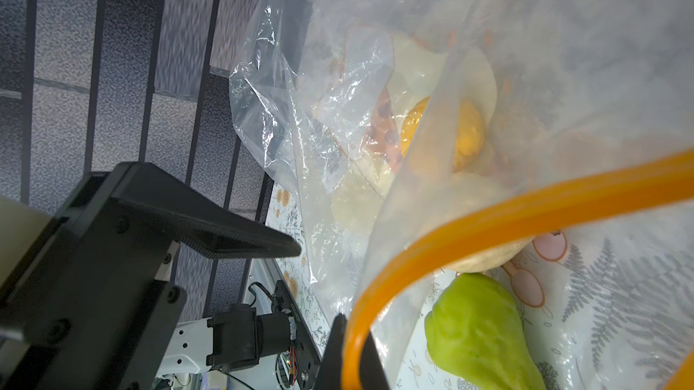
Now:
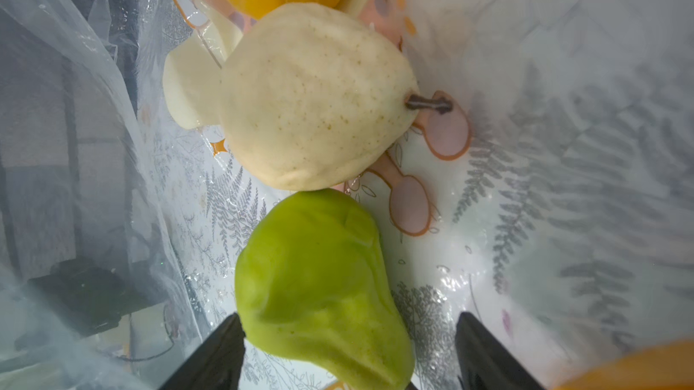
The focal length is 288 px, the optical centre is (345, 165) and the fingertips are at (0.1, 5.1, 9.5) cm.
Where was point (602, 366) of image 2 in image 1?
out of view
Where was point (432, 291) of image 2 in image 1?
[548, 367]
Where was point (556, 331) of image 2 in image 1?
out of view
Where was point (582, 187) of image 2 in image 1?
[644, 313]
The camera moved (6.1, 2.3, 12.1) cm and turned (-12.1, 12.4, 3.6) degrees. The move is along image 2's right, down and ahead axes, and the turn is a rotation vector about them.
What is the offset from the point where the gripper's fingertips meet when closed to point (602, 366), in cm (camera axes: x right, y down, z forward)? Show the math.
Same point in image 1: out of view, so can't triangulate
Depth by eye ≈ 8.9 cm
Right of the camera ≈ 8.0 cm
Down from the camera ≈ 5.8 cm
Offset = (right, down, depth) - fingertips = (8.0, 5.8, 8.9) - (0.1, 5.1, 9.5) = (7.9, 0.7, -0.6) cm
Between the fingers? no
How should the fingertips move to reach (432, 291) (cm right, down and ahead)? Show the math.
Same point in image 1: (548, 367)
Lens distortion: small, but non-square pixels can throw off triangulation
Depth by eye ≈ 12.8 cm
Right of the camera ≈ 3.9 cm
Down from the camera ≈ 5.3 cm
Offset = (right, down, depth) - fingertips = (3.9, 5.3, 12.8) - (0.1, 5.1, 9.5) = (3.8, 0.2, 3.3) cm
Between the fingers? no
